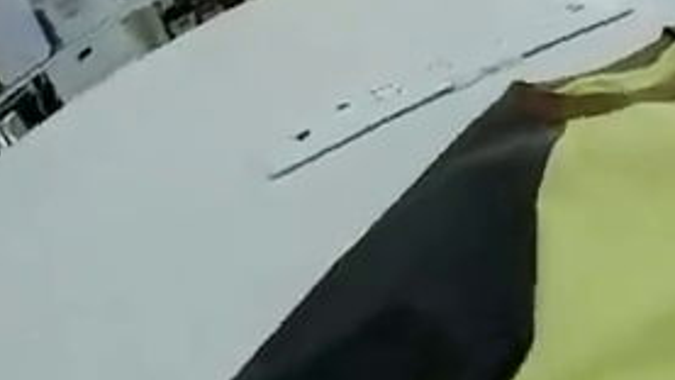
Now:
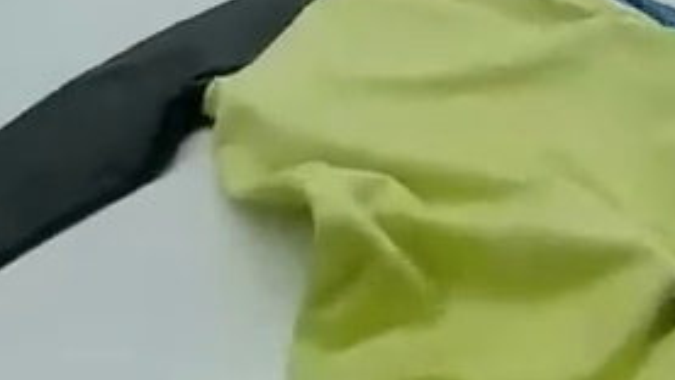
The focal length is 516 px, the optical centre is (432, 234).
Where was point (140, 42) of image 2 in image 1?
[295, 314]
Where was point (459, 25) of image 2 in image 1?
out of view
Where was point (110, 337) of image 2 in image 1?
out of view
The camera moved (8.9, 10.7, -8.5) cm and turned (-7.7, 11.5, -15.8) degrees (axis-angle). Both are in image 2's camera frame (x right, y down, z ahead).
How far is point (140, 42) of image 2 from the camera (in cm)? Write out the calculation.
Same point in image 1: (295, 314)
Lens distortion: too large to triangulate
Depth by eye ≈ 27.6 cm
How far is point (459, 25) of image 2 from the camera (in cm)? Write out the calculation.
Same point in image 1: out of view, so can't triangulate
Depth by eye ≈ 29.2 cm
